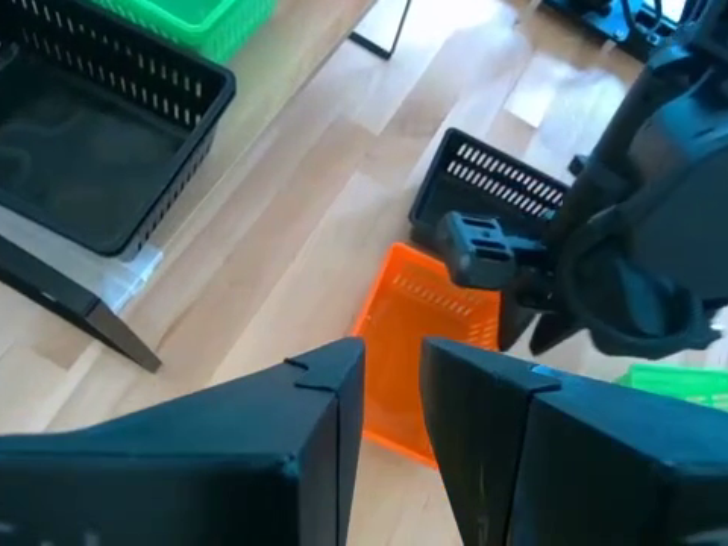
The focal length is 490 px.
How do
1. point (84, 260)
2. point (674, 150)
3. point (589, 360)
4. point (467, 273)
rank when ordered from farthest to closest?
point (589, 360) → point (467, 273) → point (84, 260) → point (674, 150)

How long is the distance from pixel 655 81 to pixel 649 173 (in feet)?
0.20

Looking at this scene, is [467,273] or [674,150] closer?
[674,150]

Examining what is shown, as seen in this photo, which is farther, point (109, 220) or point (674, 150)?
point (109, 220)

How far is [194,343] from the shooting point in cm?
40.4

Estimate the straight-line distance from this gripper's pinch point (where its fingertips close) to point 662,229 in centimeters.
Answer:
16.4

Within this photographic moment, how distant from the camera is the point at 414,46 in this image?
573 mm

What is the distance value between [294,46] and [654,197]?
9.90 inches

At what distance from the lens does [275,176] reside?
0.47m

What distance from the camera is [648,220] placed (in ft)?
0.69

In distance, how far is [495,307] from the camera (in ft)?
1.39

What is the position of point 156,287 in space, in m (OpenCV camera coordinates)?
(-0.177, 0.012, 0.413)

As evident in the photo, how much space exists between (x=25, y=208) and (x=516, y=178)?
1.347 feet

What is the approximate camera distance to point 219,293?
1.386 feet

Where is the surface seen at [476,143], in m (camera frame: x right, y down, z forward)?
(0.107, -0.123, 0.471)

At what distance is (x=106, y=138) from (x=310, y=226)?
208mm

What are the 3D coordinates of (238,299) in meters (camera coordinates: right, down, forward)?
(-0.109, 0.023, 0.425)

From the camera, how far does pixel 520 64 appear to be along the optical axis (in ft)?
1.97

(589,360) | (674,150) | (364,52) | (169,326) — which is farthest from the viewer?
(364,52)

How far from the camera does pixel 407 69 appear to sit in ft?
1.83

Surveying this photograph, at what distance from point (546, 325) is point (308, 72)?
0.25m

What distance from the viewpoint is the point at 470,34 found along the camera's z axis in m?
0.60

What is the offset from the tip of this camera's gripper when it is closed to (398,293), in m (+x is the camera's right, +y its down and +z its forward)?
(0.024, -0.002, 0.345)

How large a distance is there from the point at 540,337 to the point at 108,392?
33.6 centimetres

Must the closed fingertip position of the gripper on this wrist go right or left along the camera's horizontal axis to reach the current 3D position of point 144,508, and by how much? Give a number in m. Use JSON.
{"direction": "left", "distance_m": 0.023}

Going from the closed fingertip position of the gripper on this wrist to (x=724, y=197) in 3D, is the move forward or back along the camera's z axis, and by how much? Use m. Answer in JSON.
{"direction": "forward", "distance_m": 0.087}

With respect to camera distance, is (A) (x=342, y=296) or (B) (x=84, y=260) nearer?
(B) (x=84, y=260)
